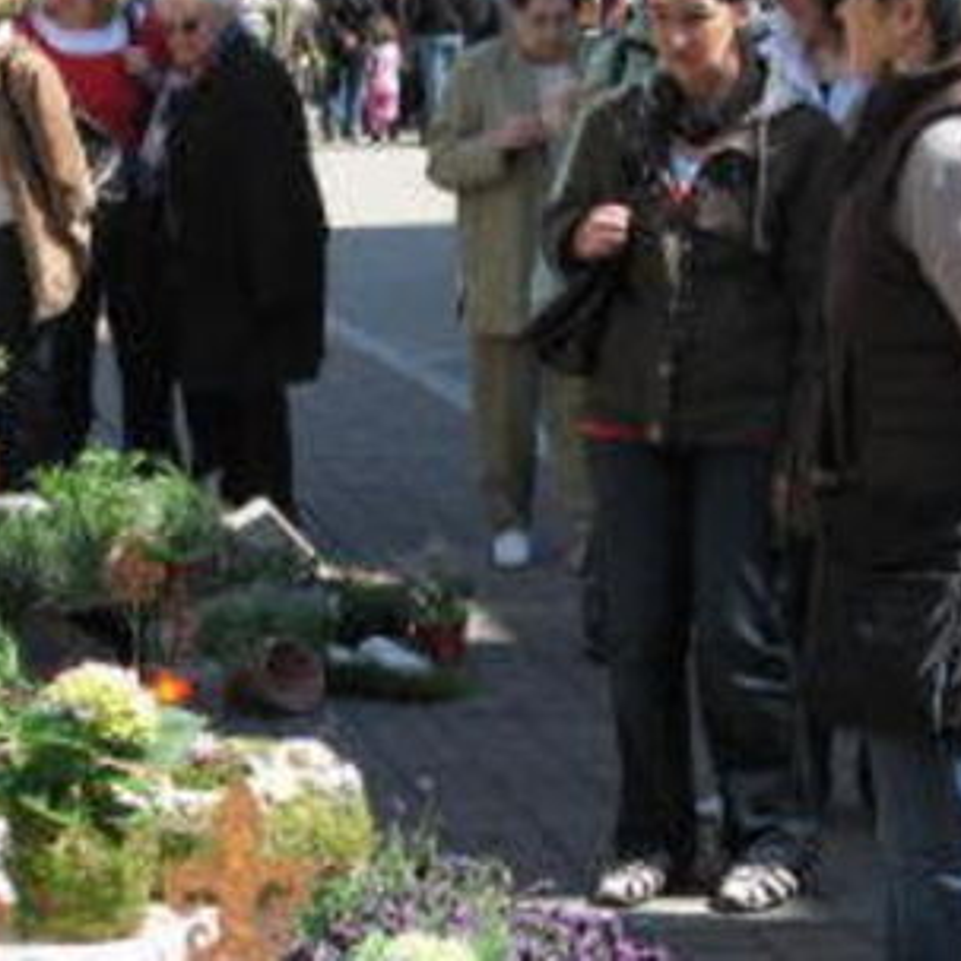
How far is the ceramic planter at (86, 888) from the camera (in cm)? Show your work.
Endpoints: (5, 875), (154, 875)
True size ≈ 20.1 cm
Size in pixels = 154 - 5 = 149 px
Focal length ≈ 3190 px
Distance from the camera = focal length * true size / size in pixels = 3190 * 20.1 / 149 = 430.3 cm
